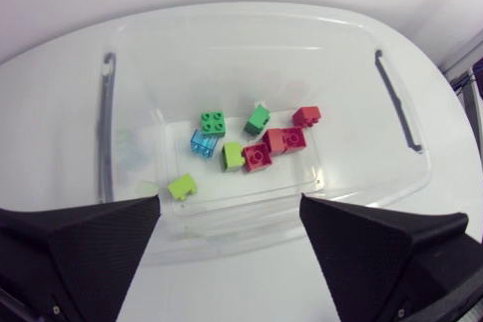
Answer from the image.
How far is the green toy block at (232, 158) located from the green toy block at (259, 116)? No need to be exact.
Between the green toy block at (232, 158) and the green toy block at (259, 116), the distance is 0.07 m.
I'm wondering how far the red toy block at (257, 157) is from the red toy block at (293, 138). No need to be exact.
The straight-line distance between the red toy block at (293, 138) and the red toy block at (257, 157) is 0.06 m.
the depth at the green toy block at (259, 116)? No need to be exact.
The distance from the camera to the green toy block at (259, 116) is 0.31 m.
